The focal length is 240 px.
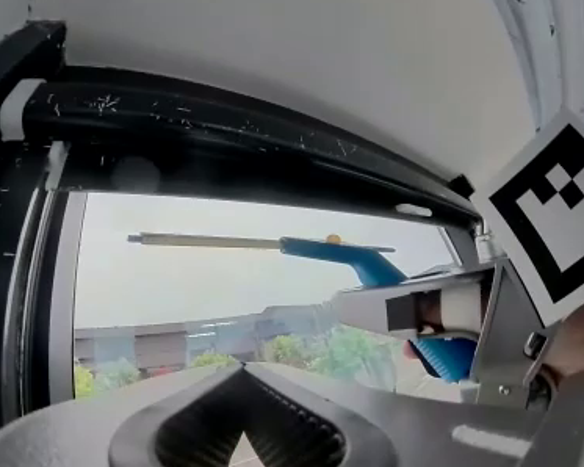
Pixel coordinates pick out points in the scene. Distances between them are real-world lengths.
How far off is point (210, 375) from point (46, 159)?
0.14 m

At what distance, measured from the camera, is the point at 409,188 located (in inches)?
11.38

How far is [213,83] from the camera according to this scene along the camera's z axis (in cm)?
23.3

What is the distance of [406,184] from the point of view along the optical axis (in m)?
0.28

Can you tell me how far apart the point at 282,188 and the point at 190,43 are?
0.584 ft

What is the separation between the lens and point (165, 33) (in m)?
0.17

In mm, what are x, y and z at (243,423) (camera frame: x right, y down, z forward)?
(-19, 89, 89)

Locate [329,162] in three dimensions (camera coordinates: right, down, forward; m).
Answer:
(0.033, -0.061, 0.203)

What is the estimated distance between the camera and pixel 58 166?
0.292ft

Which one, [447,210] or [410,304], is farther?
[447,210]

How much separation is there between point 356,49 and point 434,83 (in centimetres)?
16.6

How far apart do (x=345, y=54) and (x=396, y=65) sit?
8.5 centimetres

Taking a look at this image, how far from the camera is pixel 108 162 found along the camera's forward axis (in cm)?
11.1

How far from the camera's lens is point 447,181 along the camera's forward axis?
2.084 ft

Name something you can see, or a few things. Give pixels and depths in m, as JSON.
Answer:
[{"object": "squeegee", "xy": [340, 251], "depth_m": 0.194}]

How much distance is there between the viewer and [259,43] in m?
0.21

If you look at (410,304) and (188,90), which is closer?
(410,304)

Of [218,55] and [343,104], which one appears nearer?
[218,55]
